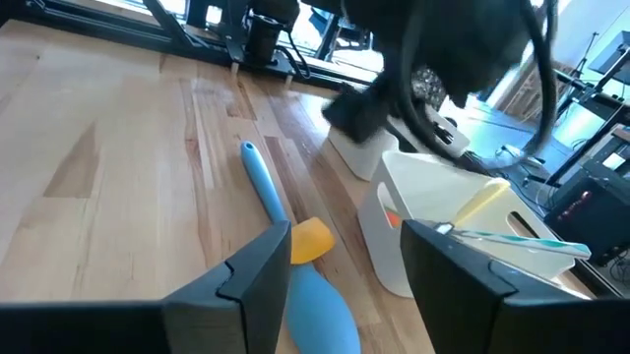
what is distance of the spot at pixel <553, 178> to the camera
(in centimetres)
300.6 cm
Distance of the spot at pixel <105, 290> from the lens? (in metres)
0.214 m
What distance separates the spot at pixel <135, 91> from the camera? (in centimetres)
41.2 cm
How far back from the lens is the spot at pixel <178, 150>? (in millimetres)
354 mm
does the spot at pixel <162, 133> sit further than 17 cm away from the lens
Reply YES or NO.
YES
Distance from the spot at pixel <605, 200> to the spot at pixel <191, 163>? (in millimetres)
2964 mm
